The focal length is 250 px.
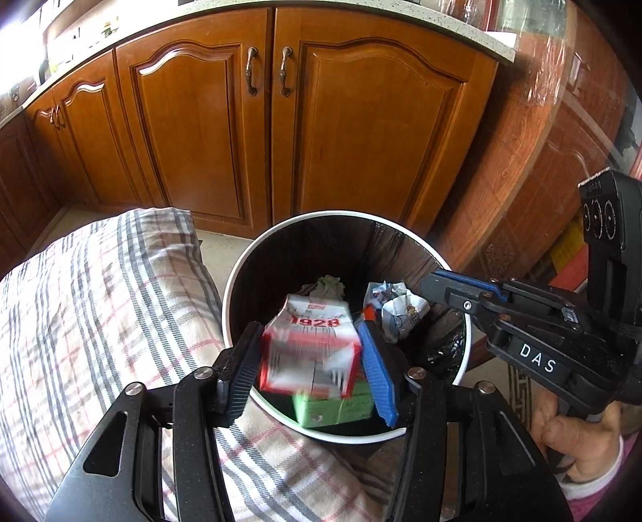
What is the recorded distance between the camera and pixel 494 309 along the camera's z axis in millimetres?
96

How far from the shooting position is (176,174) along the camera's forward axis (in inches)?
25.34

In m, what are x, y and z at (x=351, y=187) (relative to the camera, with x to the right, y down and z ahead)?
(0.107, -0.192, 0.597)

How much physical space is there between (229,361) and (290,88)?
0.52 meters

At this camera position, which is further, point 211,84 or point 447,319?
point 211,84

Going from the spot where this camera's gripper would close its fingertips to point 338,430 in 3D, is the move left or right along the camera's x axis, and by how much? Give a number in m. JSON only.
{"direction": "right", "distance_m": 0.018}

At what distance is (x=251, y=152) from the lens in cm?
55.7

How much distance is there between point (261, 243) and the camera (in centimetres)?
21.0

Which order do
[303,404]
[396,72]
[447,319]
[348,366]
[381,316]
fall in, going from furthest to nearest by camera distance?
1. [396,72]
2. [381,316]
3. [447,319]
4. [303,404]
5. [348,366]

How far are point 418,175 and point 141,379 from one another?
0.62 m

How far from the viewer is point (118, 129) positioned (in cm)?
51.4

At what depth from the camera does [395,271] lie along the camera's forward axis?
0.27 meters

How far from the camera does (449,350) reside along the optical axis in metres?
0.18

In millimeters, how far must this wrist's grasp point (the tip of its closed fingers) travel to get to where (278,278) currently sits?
119

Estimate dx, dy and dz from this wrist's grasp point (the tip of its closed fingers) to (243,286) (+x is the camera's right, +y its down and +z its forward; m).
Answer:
(-0.053, -0.016, 0.064)

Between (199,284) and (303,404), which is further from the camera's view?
(199,284)

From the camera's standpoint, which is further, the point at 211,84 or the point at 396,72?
the point at 211,84

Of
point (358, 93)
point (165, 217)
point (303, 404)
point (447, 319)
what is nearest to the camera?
point (303, 404)

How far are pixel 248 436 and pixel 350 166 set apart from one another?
1.838ft

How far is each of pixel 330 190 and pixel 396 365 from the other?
0.58m

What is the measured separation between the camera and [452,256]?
2.029ft

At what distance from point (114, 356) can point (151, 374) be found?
4.7 cm

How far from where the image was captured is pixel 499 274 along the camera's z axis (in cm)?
39.2

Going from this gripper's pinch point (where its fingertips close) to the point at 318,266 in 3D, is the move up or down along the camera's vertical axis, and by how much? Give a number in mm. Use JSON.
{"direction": "up", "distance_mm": 31}

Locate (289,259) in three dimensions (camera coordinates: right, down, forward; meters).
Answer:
(-0.019, -0.004, 0.247)

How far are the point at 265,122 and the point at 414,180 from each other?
0.38 m

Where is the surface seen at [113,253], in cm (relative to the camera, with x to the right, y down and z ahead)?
(-20.6, -1.1, 20.0)
